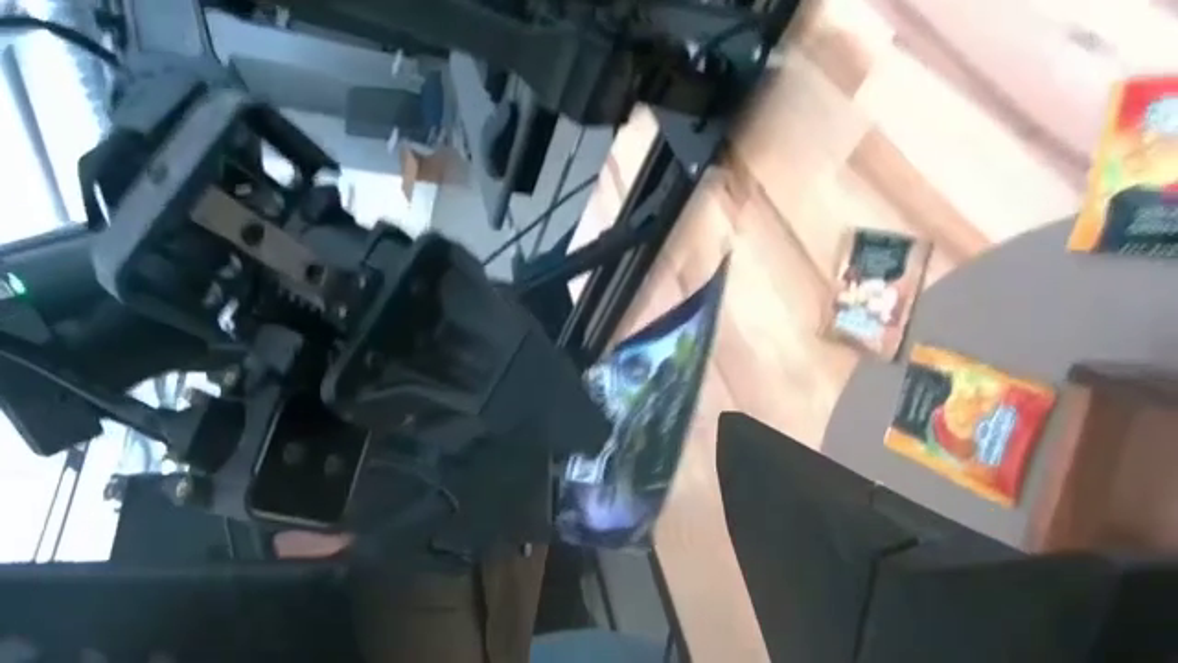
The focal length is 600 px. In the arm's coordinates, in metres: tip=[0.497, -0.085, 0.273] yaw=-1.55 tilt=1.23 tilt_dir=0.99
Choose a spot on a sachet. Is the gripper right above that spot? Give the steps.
Sachet: at (643, 415)
Where the gripper would land: right of the picture
Gap right in the picture ≈ -0.035 m
Gap up in the picture ≈ 0.007 m
Picture right, in the arm's axes = (cos(yaw), sin(yaw)) = (cos(-1.55), sin(-1.55)) = (0.021, -1.000)
Picture up, in the arm's axes = (-sin(yaw), cos(yaw)) = (1.000, 0.021)
Move = gap right · picture right + gap up · picture up = -0.035 · (0.021, -1.000) + 0.007 · (1.000, 0.021) = (0.006, 0.035) m
Goal = tip + move = (0.497, -0.085) + (0.006, 0.035) = (0.503, -0.050) m
Distance to move = √(0.006² + 0.035²) = 0.036 m
Lined up (within 0.02 m)? 0.036 ≥ 0.02, so no
